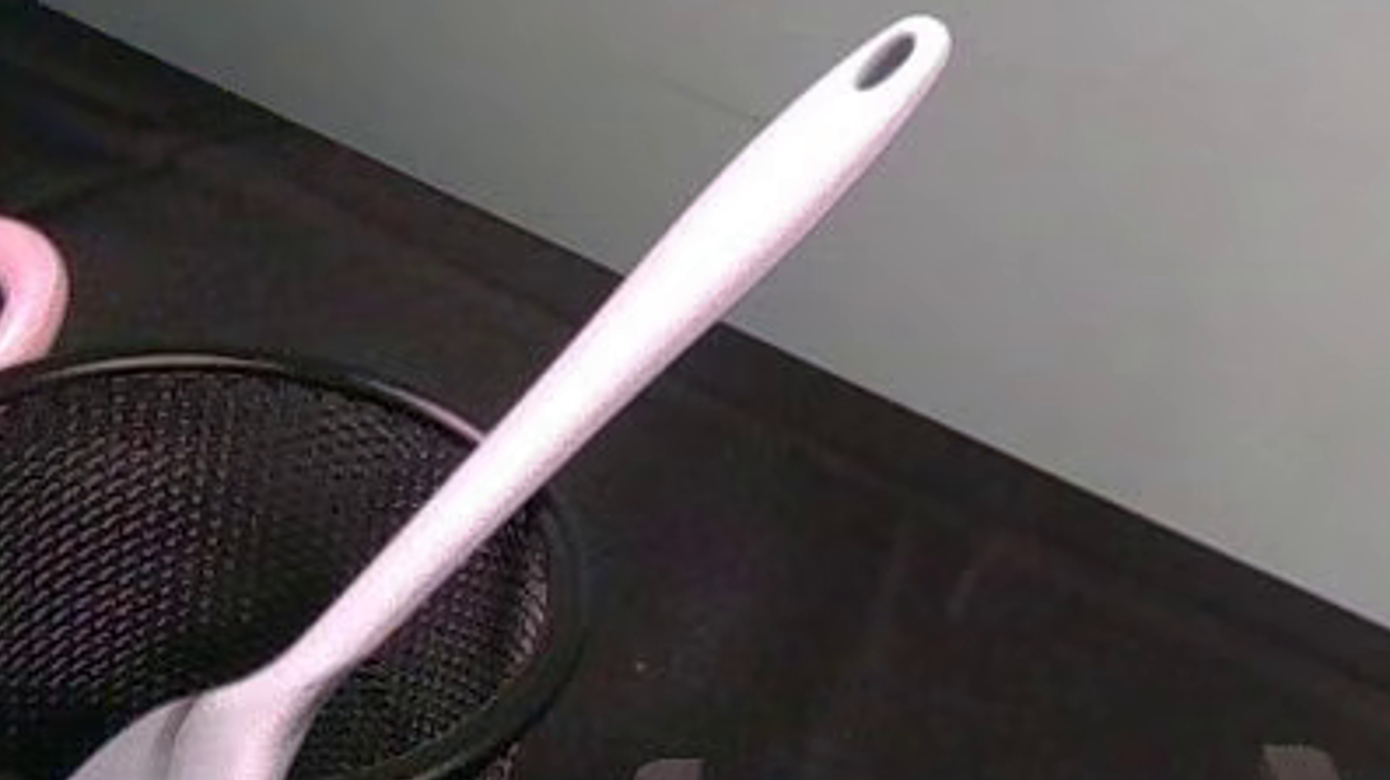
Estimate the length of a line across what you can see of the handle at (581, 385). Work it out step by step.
Actual size ≈ 13.7 cm
Edge pixels: (265, 701), (941, 26)
Size in the image = √((941 - 265)² + (701 - 26)²) = 955 px
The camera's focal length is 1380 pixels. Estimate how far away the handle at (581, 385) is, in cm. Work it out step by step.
Distance from the camera = focal length · actual size / size in the image = 1380 · 13.7 / 955 = 19.8 cm
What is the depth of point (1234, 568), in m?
0.422
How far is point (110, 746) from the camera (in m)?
0.214
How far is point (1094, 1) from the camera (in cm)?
69.5
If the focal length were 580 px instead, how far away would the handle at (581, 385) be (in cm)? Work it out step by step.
Distance from the camera = focal length · actual size / size in the image = 580 · 13.7 / 955 = 8.3 cm
